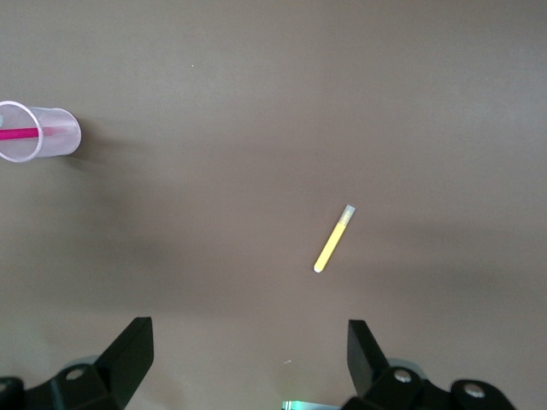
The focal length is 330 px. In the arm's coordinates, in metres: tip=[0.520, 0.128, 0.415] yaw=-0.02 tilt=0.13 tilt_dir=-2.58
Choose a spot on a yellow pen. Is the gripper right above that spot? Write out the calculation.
Yellow pen: pixel (333, 240)
Spot straight below the gripper: (293, 195)
Gap right in the picture ≈ 0.070 m
Gap up in the picture ≈ -0.078 m
Picture right, in the arm's axes = (cos(yaw), sin(yaw)) = (cos(-0.02), sin(-0.02)) = (1.000, -0.020)
Picture up, in the arm's axes = (-sin(yaw), cos(yaw)) = (0.020, 1.000)
Move = gap right · picture right + gap up · picture up = 0.070 · (1.000, -0.020) + (-0.078) · (0.020, 1.000) = (0.068, -0.079) m
New position = tip + move = (0.520, 0.128) + (0.068, -0.079) = (0.588, 0.049) m
Distance to move = √(0.068² + (-0.079)²) = 0.104 m
Lined up (within 0.02 m)? 0.104 ≥ 0.02, so no
